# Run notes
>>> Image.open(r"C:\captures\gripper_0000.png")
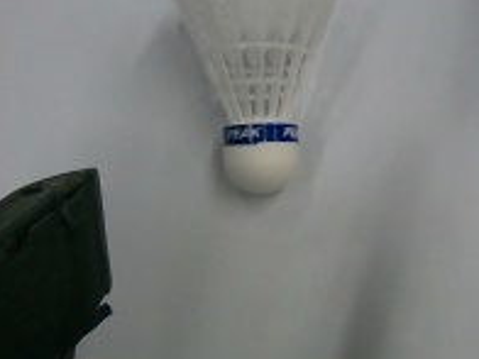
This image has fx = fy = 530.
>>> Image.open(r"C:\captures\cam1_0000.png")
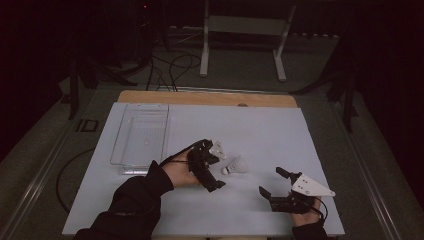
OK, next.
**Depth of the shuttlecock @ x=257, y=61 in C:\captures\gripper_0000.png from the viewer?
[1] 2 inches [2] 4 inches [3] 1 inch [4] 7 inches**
[4] 7 inches

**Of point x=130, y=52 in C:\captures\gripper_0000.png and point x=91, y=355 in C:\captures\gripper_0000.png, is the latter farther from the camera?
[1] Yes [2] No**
[2] No

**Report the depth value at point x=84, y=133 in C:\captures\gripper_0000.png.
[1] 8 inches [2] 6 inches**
[1] 8 inches

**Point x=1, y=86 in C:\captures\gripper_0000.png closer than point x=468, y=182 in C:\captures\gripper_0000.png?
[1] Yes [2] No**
[2] No

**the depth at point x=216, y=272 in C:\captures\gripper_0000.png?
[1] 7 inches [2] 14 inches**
[1] 7 inches

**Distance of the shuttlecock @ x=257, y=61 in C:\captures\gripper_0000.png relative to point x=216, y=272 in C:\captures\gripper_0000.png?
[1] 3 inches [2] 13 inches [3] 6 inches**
[1] 3 inches

